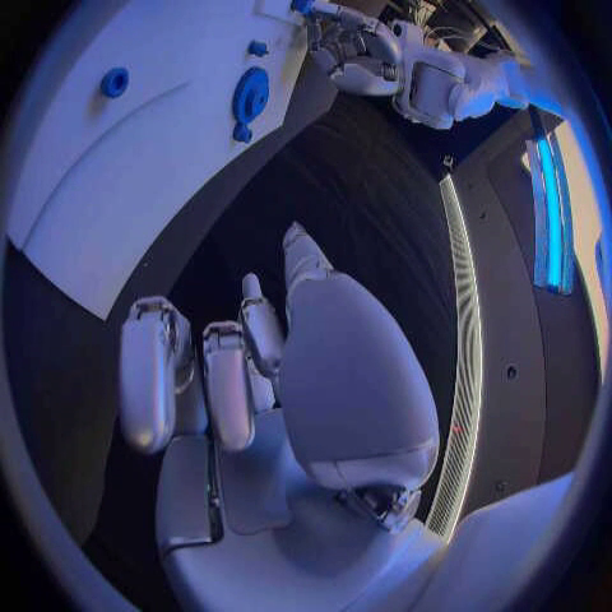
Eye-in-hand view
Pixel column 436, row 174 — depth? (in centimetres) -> 200.8 cm
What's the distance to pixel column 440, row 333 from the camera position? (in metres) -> 1.172 m
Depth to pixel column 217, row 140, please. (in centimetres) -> 15.2 cm
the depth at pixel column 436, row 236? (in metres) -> 1.481 m
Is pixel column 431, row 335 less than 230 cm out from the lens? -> yes
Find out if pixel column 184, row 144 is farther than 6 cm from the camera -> yes
